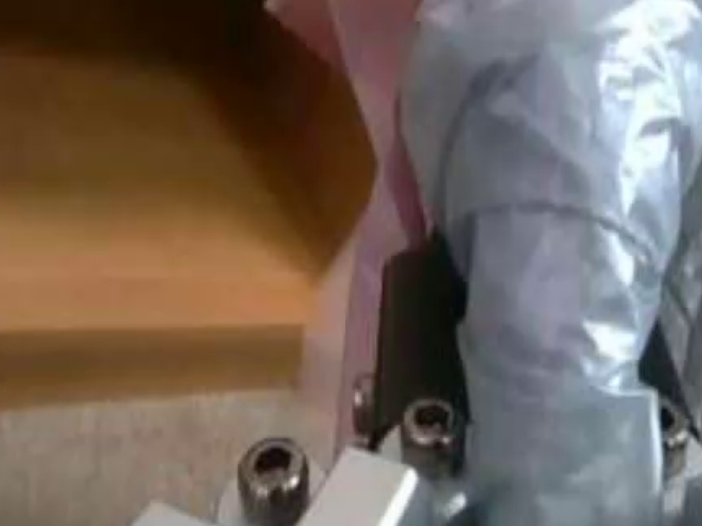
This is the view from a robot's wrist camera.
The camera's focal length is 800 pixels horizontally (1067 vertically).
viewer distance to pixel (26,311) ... 18.2 in
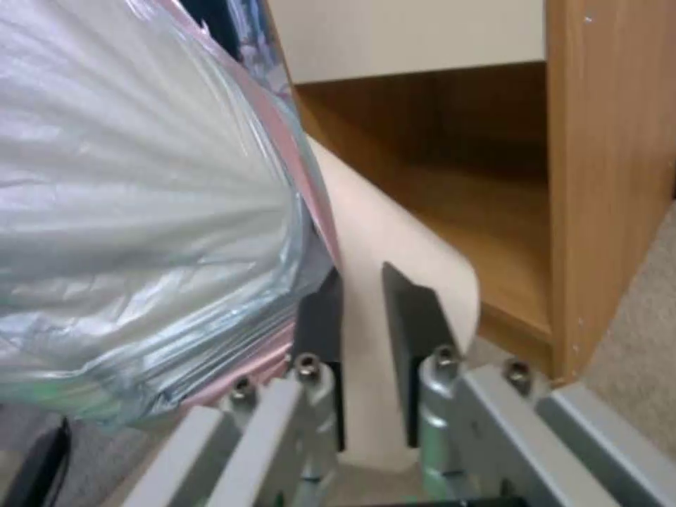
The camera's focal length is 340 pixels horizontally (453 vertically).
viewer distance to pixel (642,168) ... 14.7 in
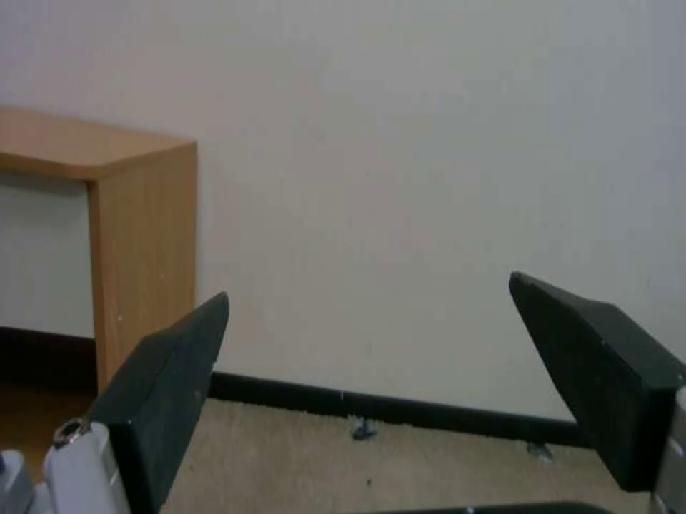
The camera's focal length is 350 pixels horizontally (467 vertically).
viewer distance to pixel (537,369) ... 31.4 in
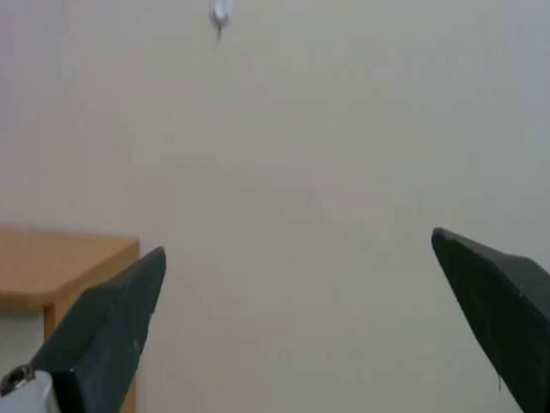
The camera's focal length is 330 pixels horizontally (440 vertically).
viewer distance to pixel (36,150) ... 26.4 in
